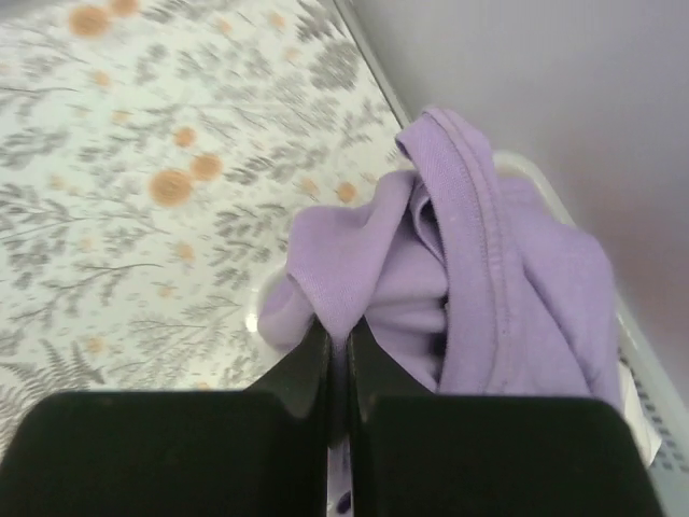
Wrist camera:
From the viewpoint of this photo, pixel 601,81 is 0.269 m away.
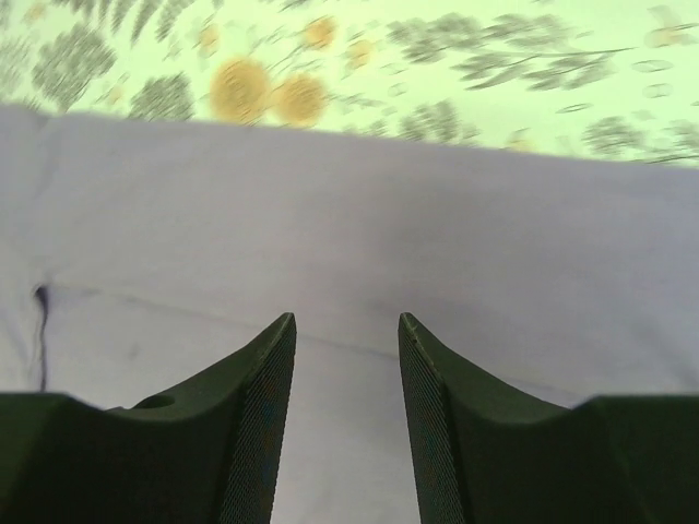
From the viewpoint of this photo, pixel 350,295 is 0.235 m away.
